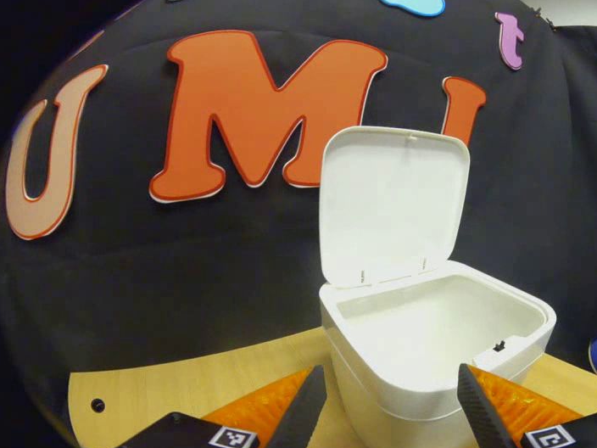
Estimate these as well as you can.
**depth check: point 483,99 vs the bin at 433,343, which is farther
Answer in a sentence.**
Of point 483,99 and the bin at 433,343, the more distant from the viewpoint is point 483,99.

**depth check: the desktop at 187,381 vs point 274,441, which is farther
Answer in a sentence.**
Of the desktop at 187,381 and point 274,441, the more distant from the viewpoint is the desktop at 187,381.

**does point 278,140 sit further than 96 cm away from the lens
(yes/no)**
no

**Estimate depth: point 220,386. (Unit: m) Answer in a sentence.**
Measured from the camera, point 220,386 is 0.456 m away.

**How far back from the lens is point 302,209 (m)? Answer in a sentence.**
In camera coordinates, point 302,209 has a depth of 0.502 m.

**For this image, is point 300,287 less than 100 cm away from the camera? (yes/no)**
yes

